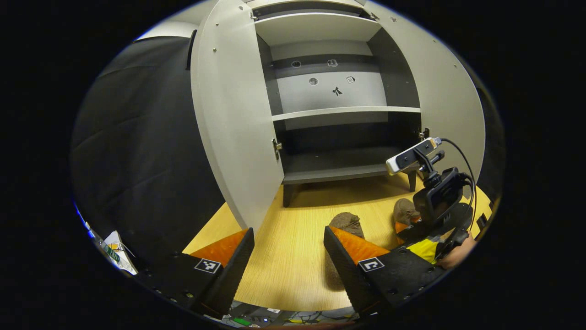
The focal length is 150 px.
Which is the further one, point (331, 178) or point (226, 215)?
point (226, 215)

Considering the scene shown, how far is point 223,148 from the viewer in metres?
0.173

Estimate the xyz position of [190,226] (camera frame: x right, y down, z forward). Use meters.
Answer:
(-0.584, 0.388, 0.622)

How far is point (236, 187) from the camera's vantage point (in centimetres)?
19.5

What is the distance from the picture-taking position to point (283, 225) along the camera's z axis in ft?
1.350

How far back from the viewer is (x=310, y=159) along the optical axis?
54.3 cm

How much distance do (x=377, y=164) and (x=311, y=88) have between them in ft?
1.479

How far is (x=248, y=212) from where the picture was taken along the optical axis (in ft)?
0.706

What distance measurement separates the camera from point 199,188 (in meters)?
0.706

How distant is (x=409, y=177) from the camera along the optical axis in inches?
15.52

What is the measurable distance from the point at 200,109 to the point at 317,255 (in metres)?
0.390

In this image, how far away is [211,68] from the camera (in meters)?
0.129

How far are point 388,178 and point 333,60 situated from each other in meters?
0.660

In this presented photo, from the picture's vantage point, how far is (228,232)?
1.308ft

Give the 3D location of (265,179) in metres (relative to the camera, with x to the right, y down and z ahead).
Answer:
(-0.056, 0.030, 0.302)

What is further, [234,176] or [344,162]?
[344,162]

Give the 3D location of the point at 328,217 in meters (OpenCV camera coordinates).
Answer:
(0.110, 0.175, 0.417)

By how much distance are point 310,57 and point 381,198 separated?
74.3 cm

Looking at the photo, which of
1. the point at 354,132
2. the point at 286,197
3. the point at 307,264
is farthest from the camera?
the point at 354,132

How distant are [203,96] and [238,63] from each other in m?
0.142

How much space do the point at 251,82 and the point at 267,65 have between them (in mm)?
310

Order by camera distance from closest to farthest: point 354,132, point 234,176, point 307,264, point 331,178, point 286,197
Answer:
point 234,176 < point 307,264 < point 331,178 < point 286,197 < point 354,132

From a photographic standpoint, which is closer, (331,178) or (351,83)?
(331,178)
